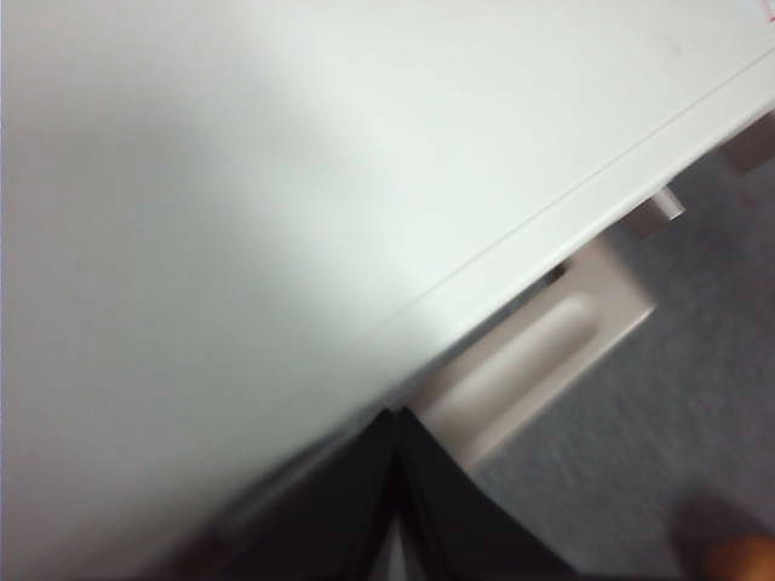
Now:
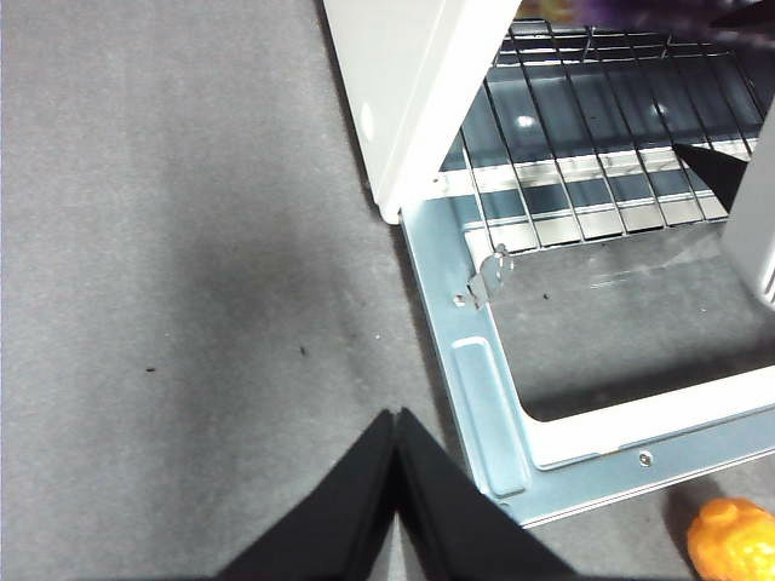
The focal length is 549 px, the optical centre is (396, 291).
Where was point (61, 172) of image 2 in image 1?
out of view
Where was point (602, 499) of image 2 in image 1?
out of view
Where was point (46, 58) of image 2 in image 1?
out of view
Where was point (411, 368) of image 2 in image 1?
out of view
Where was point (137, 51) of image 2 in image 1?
out of view
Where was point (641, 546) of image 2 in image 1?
out of view
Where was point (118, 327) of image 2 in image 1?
out of view
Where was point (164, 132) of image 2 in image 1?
out of view
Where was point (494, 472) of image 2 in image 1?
out of view
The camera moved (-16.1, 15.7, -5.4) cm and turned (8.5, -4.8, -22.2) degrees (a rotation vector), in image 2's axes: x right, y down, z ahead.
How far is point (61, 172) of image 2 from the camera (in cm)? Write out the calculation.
Same point in image 1: out of view, so can't triangulate
Depth by eye ≈ 30.1 cm
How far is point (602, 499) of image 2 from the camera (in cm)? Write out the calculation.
Same point in image 1: out of view, so can't triangulate
Depth by eye ≈ 25.2 cm
